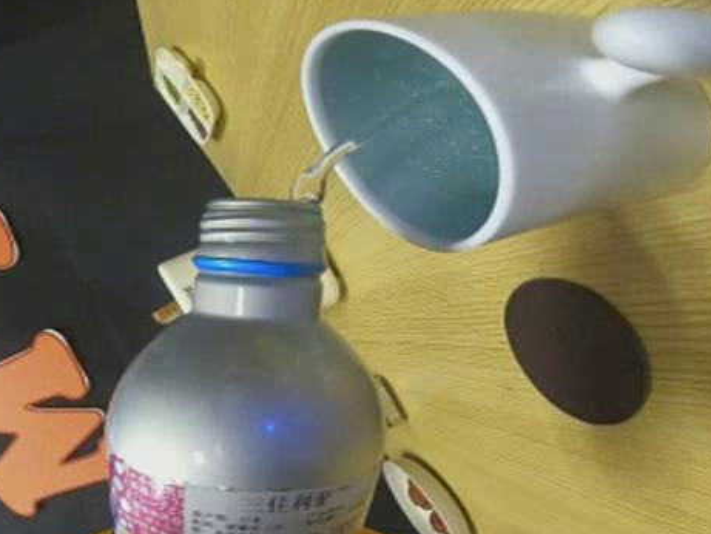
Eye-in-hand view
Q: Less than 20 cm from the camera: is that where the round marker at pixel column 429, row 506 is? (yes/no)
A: no
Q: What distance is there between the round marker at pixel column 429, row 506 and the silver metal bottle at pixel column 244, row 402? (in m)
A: approx. 0.574 m
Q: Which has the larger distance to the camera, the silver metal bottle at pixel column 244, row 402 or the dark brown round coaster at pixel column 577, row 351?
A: the dark brown round coaster
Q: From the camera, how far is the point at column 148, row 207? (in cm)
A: approx. 83.5 cm
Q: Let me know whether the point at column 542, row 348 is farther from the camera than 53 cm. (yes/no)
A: no
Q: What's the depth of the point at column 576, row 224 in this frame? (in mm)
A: approx. 233 mm
